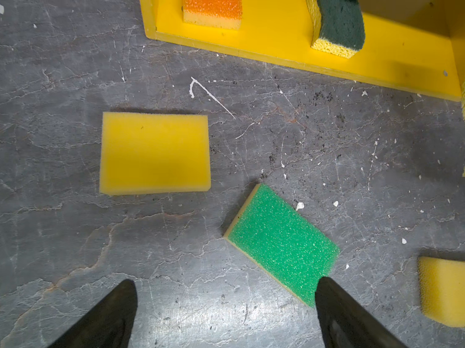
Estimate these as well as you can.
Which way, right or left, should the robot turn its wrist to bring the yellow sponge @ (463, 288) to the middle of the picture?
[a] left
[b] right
b
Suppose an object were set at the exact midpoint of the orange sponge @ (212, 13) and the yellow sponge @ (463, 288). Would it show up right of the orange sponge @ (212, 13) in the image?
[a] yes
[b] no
a
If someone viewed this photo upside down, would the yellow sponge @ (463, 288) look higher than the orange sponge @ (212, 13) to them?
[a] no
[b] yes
b
